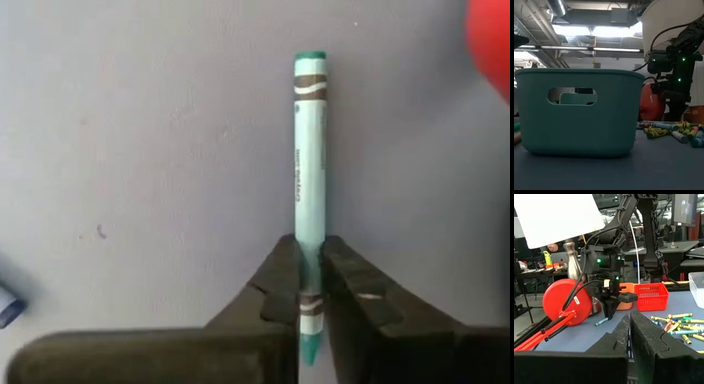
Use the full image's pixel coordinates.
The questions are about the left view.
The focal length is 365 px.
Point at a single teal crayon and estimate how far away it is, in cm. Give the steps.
Pixel: (308, 145)
Edges: (310, 52), (310, 364)
Span in the image = 364 − 52 = 312 px
Real span ≈ 8.4 cm
Distance = focal length × real span ÷ span in the image = 365 × 8.4 ÷ 312 = 9.8 cm
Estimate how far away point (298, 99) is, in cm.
9.1
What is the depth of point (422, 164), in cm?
9.7
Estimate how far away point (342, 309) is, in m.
0.079
